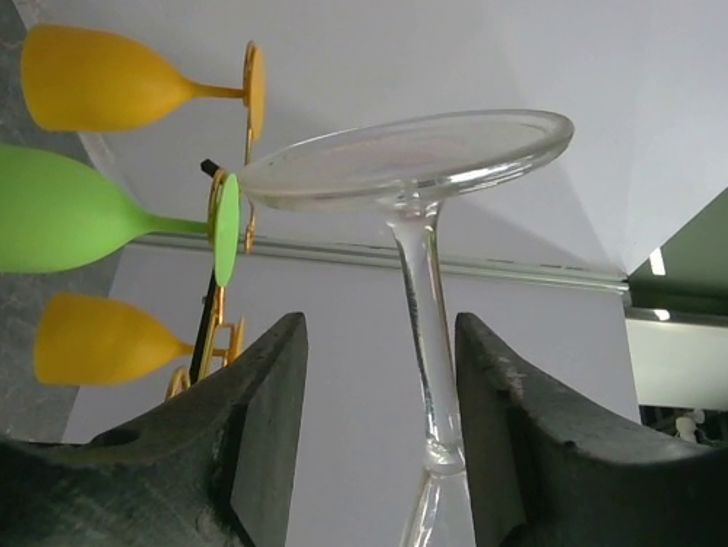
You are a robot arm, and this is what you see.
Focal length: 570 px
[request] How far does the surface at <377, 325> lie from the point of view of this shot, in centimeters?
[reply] 102.2
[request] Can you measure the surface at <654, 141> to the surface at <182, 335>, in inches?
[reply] 31.1
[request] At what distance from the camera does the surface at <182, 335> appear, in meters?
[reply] 0.978
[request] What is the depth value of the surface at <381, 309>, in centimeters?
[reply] 103.8
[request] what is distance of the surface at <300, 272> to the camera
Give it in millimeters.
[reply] 1054
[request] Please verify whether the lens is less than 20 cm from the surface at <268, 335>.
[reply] Yes.
